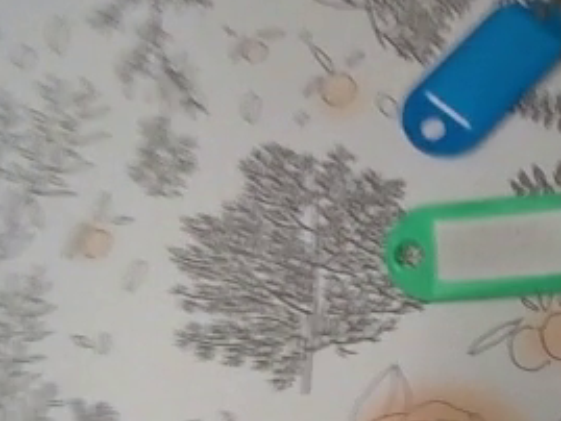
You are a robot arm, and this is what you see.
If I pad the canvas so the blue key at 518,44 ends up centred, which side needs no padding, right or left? left
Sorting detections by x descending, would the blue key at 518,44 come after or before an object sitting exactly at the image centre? before
